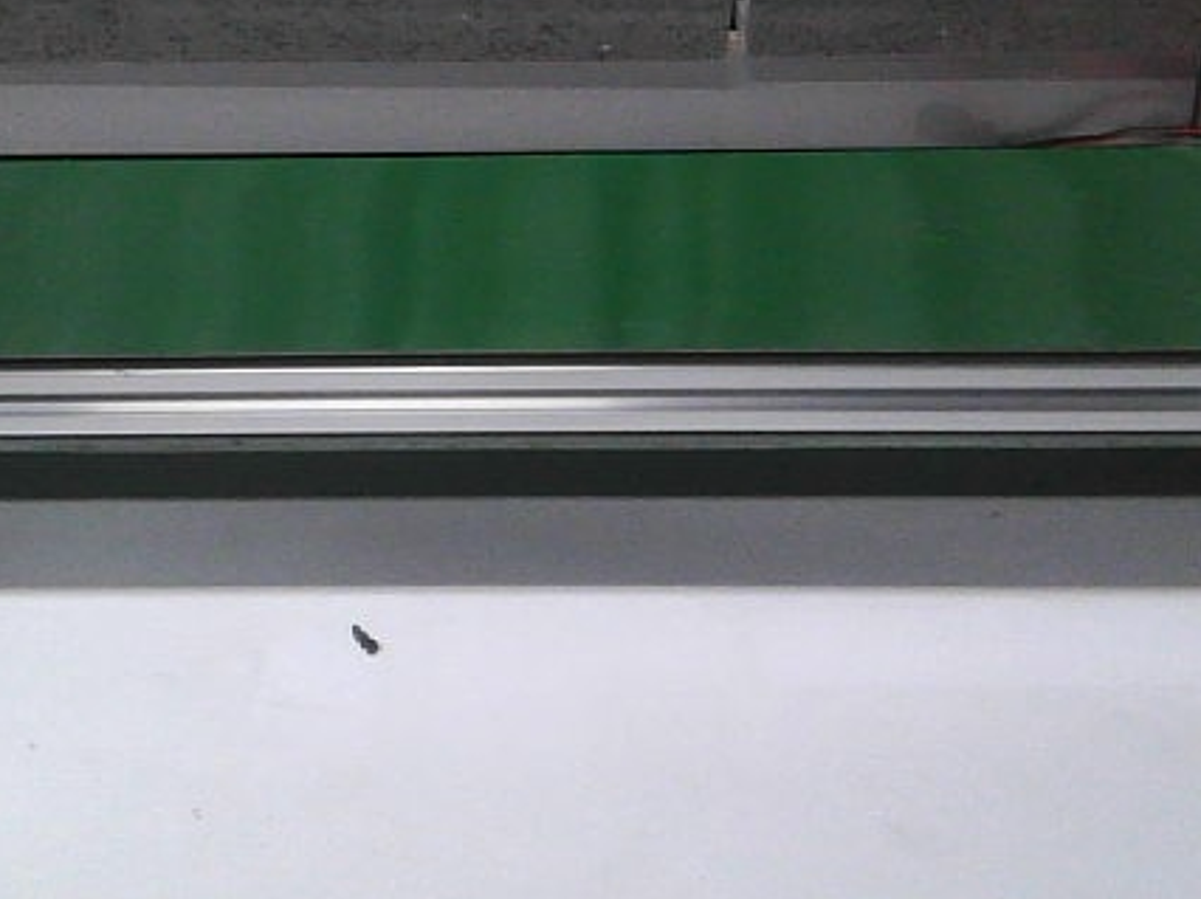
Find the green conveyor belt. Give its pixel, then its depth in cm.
(1188, 249), 40.6 cm
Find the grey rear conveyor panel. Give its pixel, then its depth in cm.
(187, 108), 68.9 cm
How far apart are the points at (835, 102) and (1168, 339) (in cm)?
33.4
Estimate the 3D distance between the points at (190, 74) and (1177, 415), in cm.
48.3
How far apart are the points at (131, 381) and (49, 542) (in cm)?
6.9
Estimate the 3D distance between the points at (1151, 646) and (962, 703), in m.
0.06
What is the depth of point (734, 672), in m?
0.35
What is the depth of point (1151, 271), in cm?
39.7
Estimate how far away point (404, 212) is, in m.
0.45
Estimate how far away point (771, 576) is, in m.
0.38
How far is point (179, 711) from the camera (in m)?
0.34
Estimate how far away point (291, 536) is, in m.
0.40
